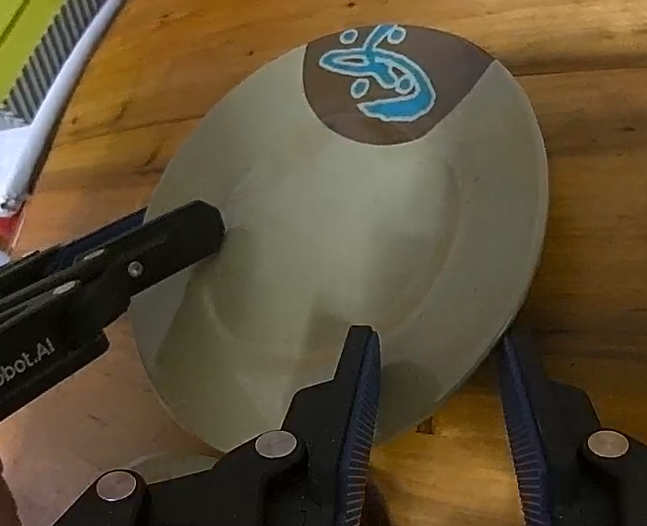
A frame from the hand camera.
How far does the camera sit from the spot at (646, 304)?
About 0.131 meters.
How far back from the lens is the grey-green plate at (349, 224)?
About 0.157 meters.
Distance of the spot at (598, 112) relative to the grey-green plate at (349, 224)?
About 0.094 meters.
